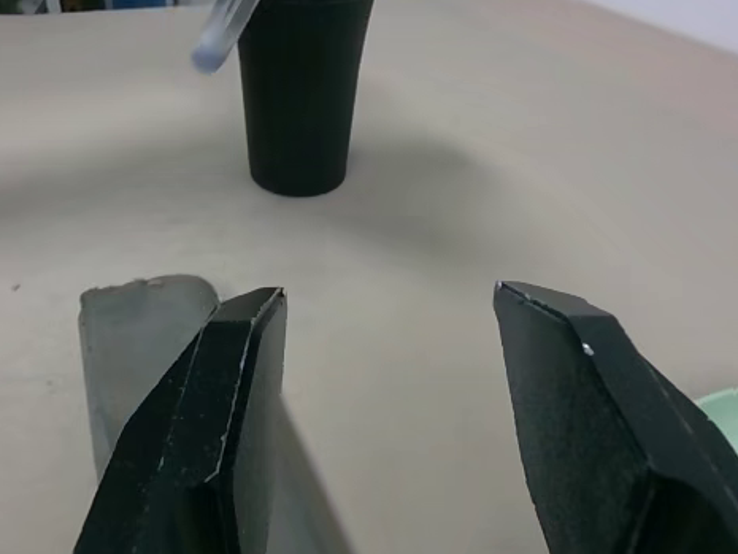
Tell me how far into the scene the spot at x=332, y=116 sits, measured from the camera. 33.2 cm
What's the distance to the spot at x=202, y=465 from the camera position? 6.1 cm
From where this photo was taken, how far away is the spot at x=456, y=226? 34.4 cm
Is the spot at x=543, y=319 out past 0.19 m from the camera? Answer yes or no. no
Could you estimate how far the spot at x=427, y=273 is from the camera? 30.6 cm
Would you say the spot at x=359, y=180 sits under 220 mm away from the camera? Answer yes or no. no
